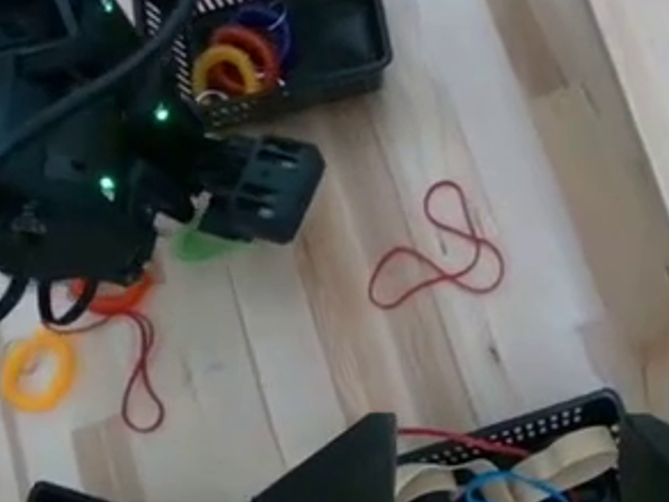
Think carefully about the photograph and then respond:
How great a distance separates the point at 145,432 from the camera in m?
0.491

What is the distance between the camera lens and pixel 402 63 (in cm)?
51.0

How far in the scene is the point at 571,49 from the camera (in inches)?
18.97

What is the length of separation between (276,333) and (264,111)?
0.474 ft

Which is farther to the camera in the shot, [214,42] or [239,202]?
[214,42]

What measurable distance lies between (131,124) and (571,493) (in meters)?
0.297

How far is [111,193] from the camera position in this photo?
31.3 cm

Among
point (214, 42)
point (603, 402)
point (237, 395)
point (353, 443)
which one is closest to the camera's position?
point (353, 443)

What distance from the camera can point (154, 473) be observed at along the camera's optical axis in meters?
0.483

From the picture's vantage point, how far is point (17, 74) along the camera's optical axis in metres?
0.303

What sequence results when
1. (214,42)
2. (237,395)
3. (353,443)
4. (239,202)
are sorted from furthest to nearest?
1. (214,42)
2. (237,395)
3. (239,202)
4. (353,443)

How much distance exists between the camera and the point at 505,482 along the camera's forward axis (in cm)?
39.9

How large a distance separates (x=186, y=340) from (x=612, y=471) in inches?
11.03

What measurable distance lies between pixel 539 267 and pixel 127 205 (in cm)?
25.0

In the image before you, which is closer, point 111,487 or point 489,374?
point 489,374

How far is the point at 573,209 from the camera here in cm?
45.6

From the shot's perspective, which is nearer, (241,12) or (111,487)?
(111,487)

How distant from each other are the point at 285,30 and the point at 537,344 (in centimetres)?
27.3

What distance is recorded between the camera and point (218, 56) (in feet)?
1.707

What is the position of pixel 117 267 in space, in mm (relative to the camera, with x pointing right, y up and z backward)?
(-93, -8, -342)

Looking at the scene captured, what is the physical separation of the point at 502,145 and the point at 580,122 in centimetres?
5.2

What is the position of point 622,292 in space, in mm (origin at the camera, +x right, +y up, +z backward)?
(176, -25, -436)

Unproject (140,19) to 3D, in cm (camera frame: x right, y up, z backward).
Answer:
(-12.2, 14.8, -51.4)
